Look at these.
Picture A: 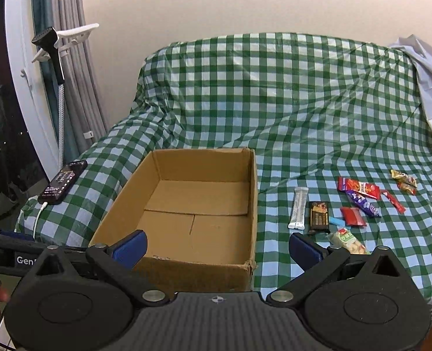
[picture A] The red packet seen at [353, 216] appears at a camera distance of eighteen inches.
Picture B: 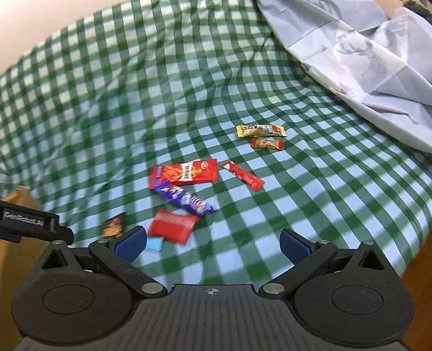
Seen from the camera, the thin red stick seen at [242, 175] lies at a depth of fifteen inches.
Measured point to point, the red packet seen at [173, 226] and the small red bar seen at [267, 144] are ten inches apart.
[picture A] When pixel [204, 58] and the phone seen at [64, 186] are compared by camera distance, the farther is pixel [204, 58].
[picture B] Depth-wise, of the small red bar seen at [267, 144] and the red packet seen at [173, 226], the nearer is the red packet.
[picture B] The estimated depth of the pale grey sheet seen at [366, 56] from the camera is nineteen inches.
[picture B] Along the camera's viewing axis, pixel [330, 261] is three inches out.
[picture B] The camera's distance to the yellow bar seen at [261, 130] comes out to eighteen inches.
